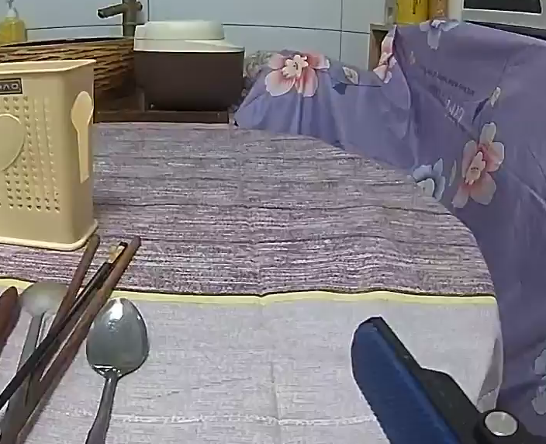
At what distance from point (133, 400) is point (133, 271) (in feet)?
0.47

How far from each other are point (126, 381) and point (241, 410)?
0.07m

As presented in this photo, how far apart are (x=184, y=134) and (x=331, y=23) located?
86.9 centimetres

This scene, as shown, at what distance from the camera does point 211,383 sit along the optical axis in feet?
0.83

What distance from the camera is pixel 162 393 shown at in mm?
243

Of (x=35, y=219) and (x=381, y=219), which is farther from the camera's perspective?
(x=381, y=219)

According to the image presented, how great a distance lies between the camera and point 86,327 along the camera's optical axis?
28.4 centimetres

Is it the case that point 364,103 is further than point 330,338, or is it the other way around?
point 364,103

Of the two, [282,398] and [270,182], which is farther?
[270,182]

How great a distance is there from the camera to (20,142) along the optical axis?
33.6 cm

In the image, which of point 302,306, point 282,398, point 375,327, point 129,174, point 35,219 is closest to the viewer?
point 375,327

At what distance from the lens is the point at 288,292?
348 mm

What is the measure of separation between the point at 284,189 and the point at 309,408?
330 mm

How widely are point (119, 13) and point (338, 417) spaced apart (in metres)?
1.33

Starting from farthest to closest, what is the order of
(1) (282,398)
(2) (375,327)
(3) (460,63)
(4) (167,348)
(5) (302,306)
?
(3) (460,63)
(5) (302,306)
(4) (167,348)
(1) (282,398)
(2) (375,327)

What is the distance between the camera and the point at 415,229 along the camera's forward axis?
0.46 metres

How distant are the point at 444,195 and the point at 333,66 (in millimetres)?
358

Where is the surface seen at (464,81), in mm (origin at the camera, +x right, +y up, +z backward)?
(420, 283, -930)

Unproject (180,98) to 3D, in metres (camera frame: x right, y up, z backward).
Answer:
(-0.186, 0.252, -0.941)

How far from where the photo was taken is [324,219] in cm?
47.0

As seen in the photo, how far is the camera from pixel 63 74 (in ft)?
1.03

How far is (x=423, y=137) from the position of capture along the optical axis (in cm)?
107.7

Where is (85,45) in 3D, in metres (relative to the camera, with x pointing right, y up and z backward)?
(-0.394, 0.383, -0.921)
